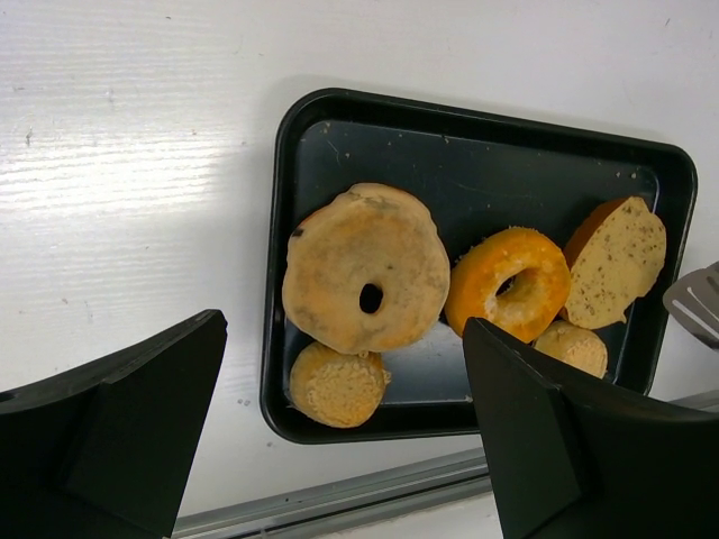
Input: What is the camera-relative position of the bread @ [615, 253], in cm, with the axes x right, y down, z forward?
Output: [20.3, -1.6, 34.7]
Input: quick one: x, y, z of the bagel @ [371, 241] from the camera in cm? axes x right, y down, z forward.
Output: [0.7, -1.9, 26.5]
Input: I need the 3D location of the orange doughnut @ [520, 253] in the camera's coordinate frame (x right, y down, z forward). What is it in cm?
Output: [11.4, -1.4, 31.2]
